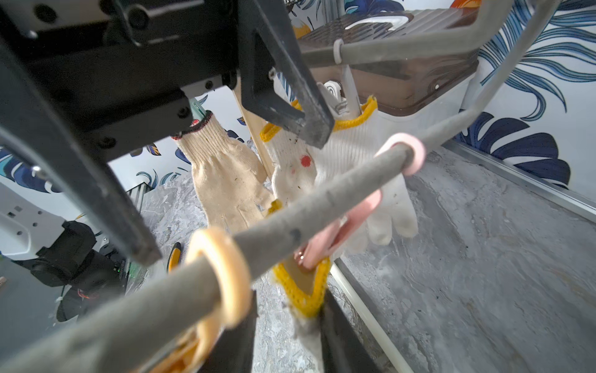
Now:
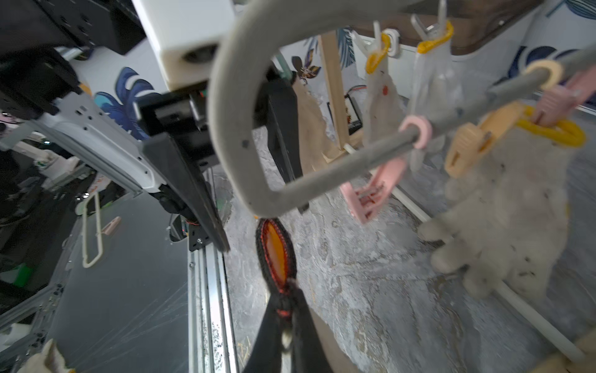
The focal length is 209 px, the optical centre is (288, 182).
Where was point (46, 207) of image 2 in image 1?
out of view
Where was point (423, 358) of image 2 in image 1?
out of view
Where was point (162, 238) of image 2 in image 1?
[45, 315]
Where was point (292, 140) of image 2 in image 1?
moved
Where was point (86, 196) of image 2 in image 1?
out of view
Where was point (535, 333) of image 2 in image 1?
out of view
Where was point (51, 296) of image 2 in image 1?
out of view
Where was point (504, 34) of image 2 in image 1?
[442, 98]
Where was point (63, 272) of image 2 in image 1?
out of view
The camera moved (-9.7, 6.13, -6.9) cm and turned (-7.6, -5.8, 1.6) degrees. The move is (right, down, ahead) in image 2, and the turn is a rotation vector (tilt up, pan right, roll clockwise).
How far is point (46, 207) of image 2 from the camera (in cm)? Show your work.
In image 1: out of view, so can't triangulate
Estimated depth ≈ 96.9 cm
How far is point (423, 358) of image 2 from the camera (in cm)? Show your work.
In image 1: out of view, so can't triangulate
Estimated depth ≈ 27.0 cm
